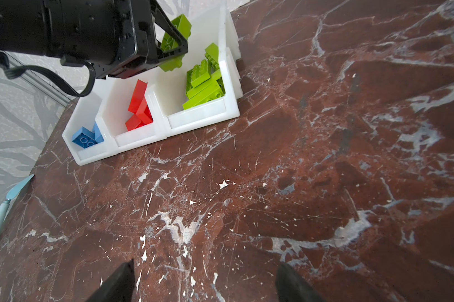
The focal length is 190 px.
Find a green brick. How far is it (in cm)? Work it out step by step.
Location: (200, 75)
Edge pixels: (191, 79), (209, 67)
Size in the image = √((209 − 191)² + (79 − 67)²) = 22 px
Physical size ≈ 3.4 cm
Depth = focal length × physical size ÷ size in the image = 190 × 3.4 ÷ 22 = 29.4 cm
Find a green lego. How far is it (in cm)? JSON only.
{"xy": [212, 51], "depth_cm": 32.8}
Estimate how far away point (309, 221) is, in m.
0.18
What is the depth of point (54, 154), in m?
0.59
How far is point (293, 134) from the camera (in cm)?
22.6
